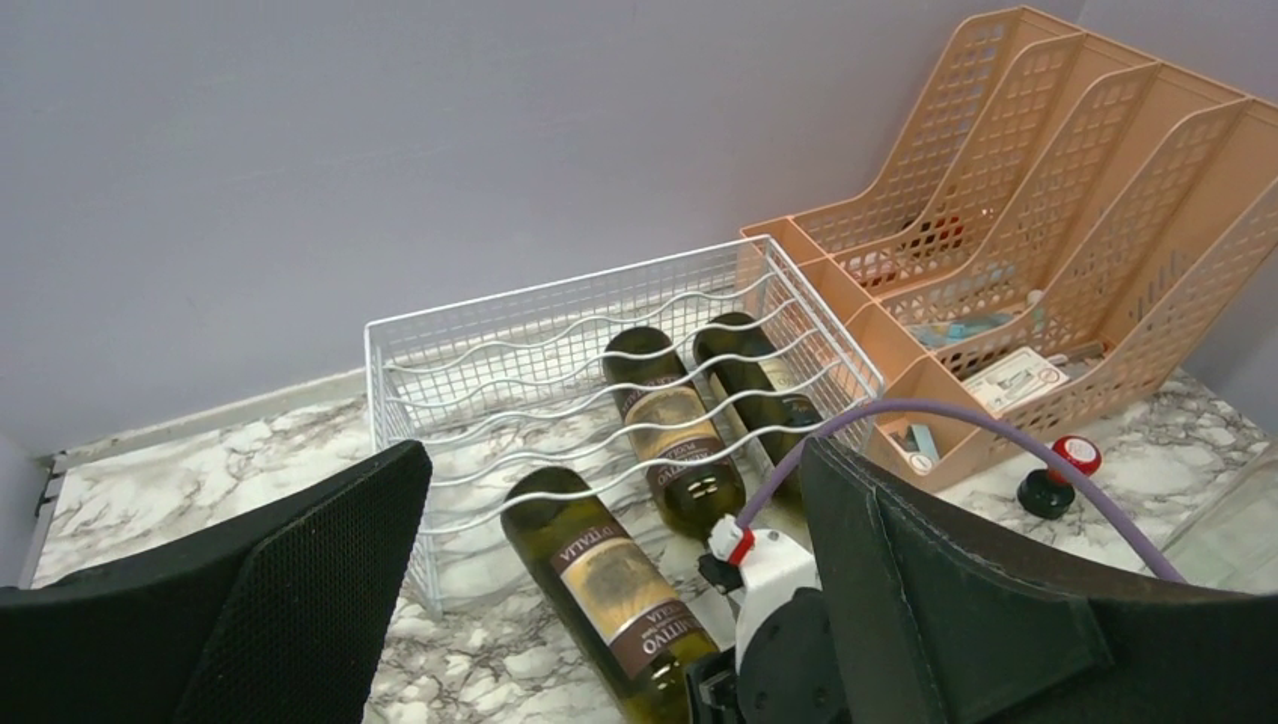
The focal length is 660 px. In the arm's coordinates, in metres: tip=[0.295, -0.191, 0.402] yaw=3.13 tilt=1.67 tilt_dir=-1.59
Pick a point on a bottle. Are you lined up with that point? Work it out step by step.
Bottle: at (641, 637)
Going straight down, the gripper lands: below the image
Offset right in the image ≈ 0.005 m
Offset up in the image ≈ 0.079 m
Image right, in the arm's axes = (cos(yaw), sin(yaw)) = (cos(3.13), sin(3.13)) = (-1.000, 0.012)
Image up, in the arm's axes = (-sin(yaw), cos(yaw)) = (-0.012, -1.000)
Move = offset right * image right + offset up * image up = 0.005 * (-1.000, 0.012) + 0.079 * (-0.012, -1.000) = (-0.006, -0.079) m
New position = tip + move = (0.295, -0.191) + (-0.006, -0.079) = (0.289, -0.270) m
Distance to move = sqrt((-0.006)^2 + (-0.079)^2) = 0.079 m
Lined up (within 0.02 m)? 0.079 >= 0.02, so no
